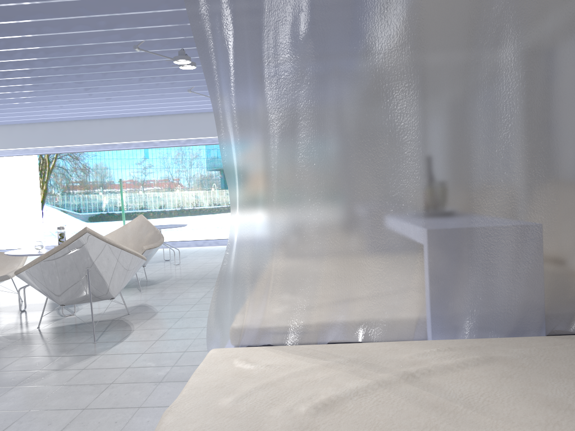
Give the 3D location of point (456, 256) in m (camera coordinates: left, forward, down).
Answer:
(-0.61, 1.79, 0.15)

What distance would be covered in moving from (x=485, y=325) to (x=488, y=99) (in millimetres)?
805

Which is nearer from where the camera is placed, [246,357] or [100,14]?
[246,357]

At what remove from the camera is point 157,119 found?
9.08 meters

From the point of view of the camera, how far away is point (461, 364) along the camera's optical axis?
4.44 feet

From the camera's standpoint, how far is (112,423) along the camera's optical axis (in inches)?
80.5

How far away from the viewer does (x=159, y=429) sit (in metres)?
1.11

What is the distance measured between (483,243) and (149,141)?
8266 millimetres

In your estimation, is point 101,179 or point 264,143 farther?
point 101,179

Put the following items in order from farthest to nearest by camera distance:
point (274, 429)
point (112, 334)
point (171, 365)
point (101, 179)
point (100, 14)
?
1. point (101, 179)
2. point (100, 14)
3. point (112, 334)
4. point (171, 365)
5. point (274, 429)

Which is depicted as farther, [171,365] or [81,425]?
[171,365]

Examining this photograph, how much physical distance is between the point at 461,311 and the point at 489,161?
55 cm

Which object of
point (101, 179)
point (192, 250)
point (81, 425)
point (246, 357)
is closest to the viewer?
point (246, 357)

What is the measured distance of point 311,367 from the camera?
1415 mm

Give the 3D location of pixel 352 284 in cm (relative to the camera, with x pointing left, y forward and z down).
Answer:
(-24, 181, 25)

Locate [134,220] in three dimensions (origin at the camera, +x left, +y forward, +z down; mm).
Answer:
(1721, 5600, 60)

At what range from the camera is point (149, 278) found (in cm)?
581

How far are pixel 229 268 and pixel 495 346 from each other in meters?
0.94

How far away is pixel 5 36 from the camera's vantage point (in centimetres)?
450

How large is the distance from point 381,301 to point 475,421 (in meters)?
0.75

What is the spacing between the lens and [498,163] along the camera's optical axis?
69.4 inches

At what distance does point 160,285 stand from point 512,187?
421cm

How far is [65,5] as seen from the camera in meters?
4.11
